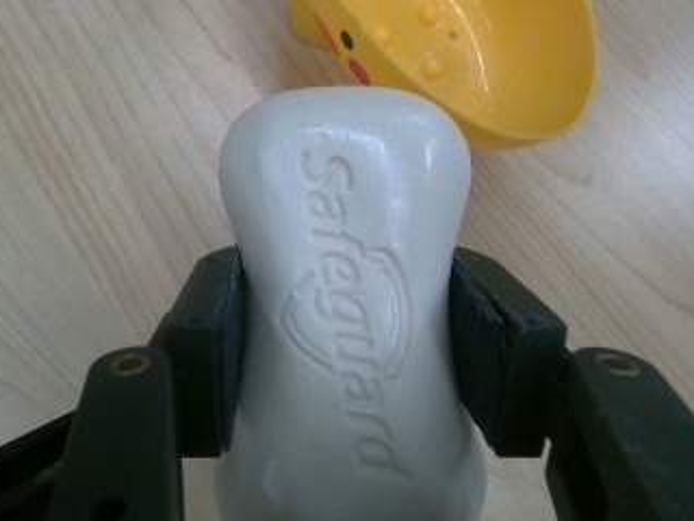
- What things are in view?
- A white soap bar, a yellow dish with a face on it, a black gripper and a wood-grain surface are in view.
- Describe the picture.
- A black two-jaw gripper is around a white Safeguard soap bar above a light wood-grain surface, with a yellow dish just beyond it.
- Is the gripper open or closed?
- It is closed on the white soap bar, with its jaws held apart by the bar.
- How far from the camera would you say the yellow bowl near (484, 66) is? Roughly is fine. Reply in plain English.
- It's about 7in away.
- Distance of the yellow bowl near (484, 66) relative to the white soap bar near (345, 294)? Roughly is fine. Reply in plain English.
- Straight line: 5in.
